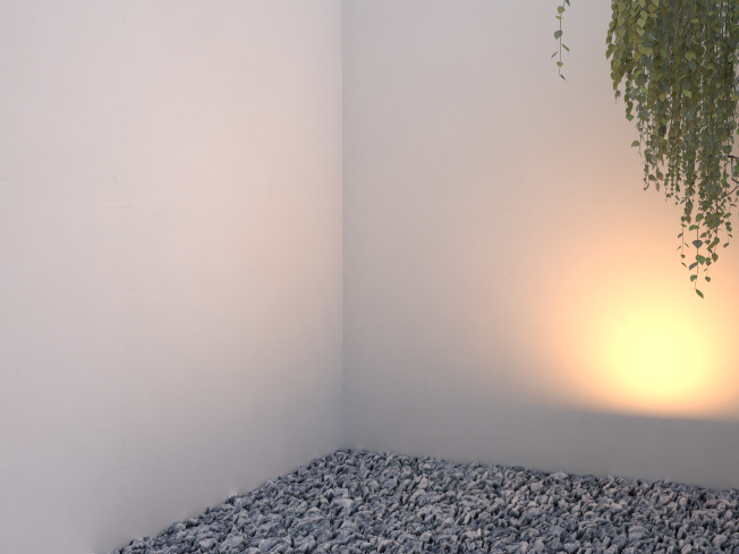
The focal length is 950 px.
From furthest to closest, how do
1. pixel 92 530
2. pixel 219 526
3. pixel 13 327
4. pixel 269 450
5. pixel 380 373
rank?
pixel 380 373, pixel 269 450, pixel 219 526, pixel 92 530, pixel 13 327

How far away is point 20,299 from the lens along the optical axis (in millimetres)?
3161

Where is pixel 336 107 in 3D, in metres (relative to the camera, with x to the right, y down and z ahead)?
(-0.15, -0.76, 4.50)

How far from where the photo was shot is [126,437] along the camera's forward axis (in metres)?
3.53

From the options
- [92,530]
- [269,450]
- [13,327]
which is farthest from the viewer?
[269,450]

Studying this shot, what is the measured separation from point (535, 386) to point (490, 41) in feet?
4.96

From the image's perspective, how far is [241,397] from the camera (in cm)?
404

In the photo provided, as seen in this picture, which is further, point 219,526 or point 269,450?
point 269,450

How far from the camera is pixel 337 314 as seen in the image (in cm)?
459

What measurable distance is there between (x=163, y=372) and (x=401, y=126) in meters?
1.50

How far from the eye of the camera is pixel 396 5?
14.3ft

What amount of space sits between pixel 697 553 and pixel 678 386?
35.6 inches

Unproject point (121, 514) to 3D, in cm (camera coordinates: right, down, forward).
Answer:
(-80, 82, 353)

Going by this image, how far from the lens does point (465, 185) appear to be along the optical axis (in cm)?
426

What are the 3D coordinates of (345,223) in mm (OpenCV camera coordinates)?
(-103, -242, 4582)

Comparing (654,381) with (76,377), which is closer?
(76,377)

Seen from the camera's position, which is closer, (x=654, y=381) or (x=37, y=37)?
(x=37, y=37)

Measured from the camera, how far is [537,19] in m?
4.03

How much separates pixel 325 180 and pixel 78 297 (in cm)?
141

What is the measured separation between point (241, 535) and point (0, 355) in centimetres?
102

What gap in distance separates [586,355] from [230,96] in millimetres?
1756

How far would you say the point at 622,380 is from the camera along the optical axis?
3944 mm

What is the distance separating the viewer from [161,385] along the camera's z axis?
12.0 feet
